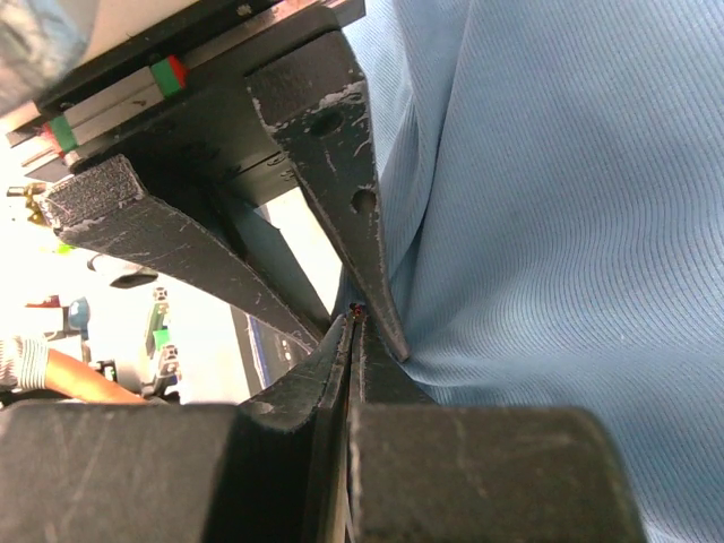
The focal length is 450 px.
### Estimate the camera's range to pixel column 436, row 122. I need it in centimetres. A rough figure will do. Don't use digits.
seventeen centimetres

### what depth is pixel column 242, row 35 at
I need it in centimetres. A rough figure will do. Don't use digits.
nine centimetres

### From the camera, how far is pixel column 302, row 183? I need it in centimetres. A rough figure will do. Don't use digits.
eleven centimetres

